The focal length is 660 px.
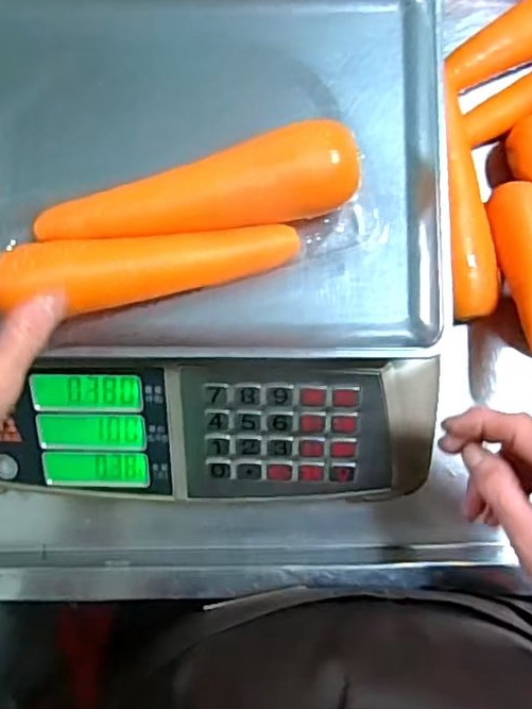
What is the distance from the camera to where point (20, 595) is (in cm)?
46.4

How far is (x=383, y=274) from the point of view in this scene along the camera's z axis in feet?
1.316

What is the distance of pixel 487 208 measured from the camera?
1.564 feet

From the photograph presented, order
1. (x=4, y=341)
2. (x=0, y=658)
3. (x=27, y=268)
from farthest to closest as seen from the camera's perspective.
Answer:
(x=0, y=658)
(x=27, y=268)
(x=4, y=341)

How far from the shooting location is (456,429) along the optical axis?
0.375m

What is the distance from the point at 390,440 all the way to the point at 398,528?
80mm

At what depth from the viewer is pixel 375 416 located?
43.2 centimetres

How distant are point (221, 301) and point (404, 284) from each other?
0.364 feet

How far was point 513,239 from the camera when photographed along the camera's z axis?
456 millimetres

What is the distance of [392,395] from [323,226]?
11.7 centimetres

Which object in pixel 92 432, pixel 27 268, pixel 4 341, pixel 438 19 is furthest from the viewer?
pixel 92 432

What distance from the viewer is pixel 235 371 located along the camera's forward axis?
42.6cm

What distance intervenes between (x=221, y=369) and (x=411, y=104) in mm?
204

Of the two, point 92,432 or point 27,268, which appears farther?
point 92,432

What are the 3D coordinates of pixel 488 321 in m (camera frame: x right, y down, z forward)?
(0.168, -0.025, 0.498)

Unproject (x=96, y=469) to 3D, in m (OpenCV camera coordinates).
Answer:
(-0.118, 0.079, 0.471)

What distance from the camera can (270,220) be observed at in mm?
375

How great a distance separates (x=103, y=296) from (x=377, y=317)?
0.161m

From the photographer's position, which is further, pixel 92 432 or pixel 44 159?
pixel 92 432

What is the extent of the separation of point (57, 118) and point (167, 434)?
218mm

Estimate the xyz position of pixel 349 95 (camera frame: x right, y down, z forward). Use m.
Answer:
(0.054, -0.166, 0.413)

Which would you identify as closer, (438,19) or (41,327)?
(41,327)

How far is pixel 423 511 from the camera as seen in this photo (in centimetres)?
48.3
